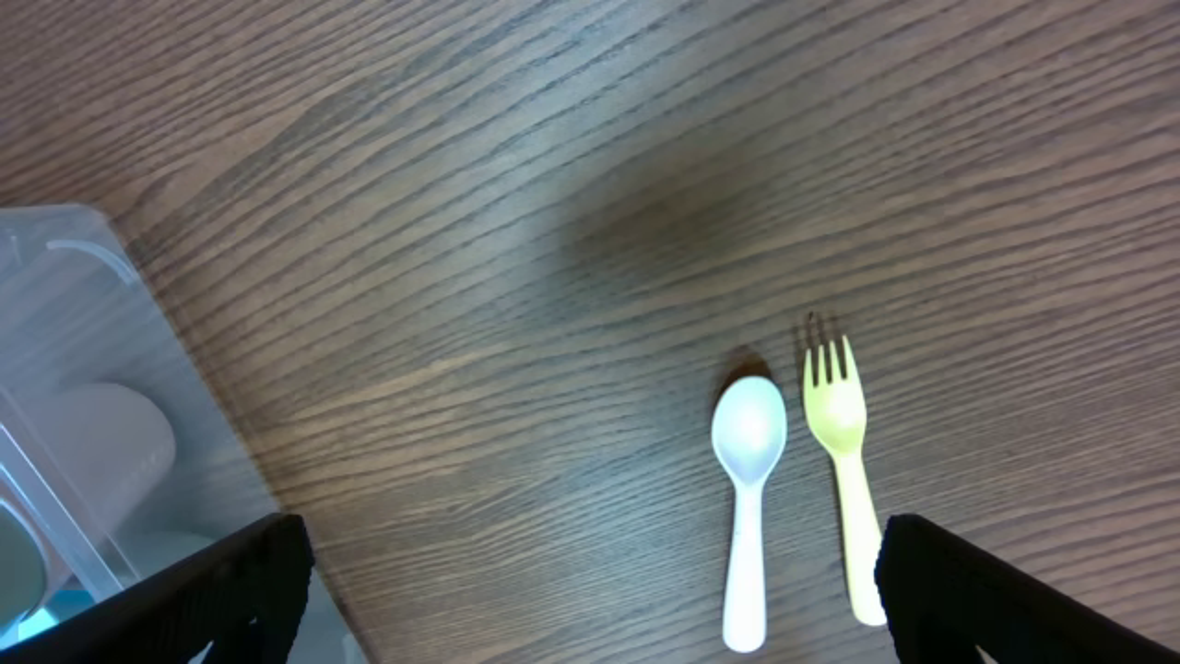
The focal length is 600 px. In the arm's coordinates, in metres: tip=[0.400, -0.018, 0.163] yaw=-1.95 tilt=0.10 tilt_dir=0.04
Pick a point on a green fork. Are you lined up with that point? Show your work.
Green fork: pixel (834, 395)
Spot straight below the gripper: (602, 279)
Gap right in the image ≈ 0.101 m
Gap up in the image ≈ -0.048 m
Image right, in the arm's axes = (cos(yaw), sin(yaw)) = (cos(-1.95), sin(-1.95)) = (-0.370, -0.929)
Image up, in the arm's axes = (-sin(yaw), cos(yaw)) = (0.929, -0.370)
Move = gap right × image right + gap up × image up = 0.101 × (-0.370, -0.929) + (-0.048) × (0.929, -0.370) = (-0.082, -0.076) m
Target = tip + move = (0.400, -0.018) + (-0.082, -0.076) = (0.318, -0.094) m
Distance to move = √((-0.082)² + (-0.076)²) = 0.112 m
Lined up (within 0.02 m)? 0.112 ≥ 0.02, so no
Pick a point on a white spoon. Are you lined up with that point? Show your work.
White spoon: pixel (751, 408)
Spot straight below the gripper: (602, 279)
Gap right in the image ≈ 0.065 m
Gap up in the image ≈ -0.054 m
Image right, in the arm's axes = (cos(yaw), sin(yaw)) = (cos(-1.95), sin(-1.95)) = (-0.370, -0.929)
Image up, in the arm's axes = (-sin(yaw), cos(yaw)) = (0.929, -0.370)
Move = gap right × image right + gap up × image up = 0.065 × (-0.370, -0.929) + (-0.054) × (0.929, -0.370) = (-0.074, -0.040) m
Target = tip + move = (0.400, -0.018) + (-0.074, -0.040) = (0.326, -0.058) m
Distance to move = √((-0.074)² + (-0.040)²) = 0.084 m
Lined up (within 0.02 m)? 0.084 ≥ 0.02, so no
